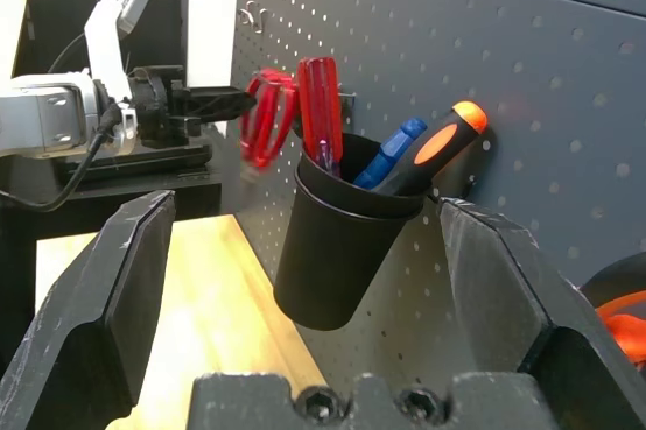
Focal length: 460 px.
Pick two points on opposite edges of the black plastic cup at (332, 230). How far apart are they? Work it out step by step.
Real size ≈ 6.6 cm
Edge pixels: (294, 205), (381, 261)
Size in the image = √((381 − 294)² + (261 − 205)²) = 103 px
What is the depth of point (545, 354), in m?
0.081
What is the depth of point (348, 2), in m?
0.398
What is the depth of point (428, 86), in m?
0.321
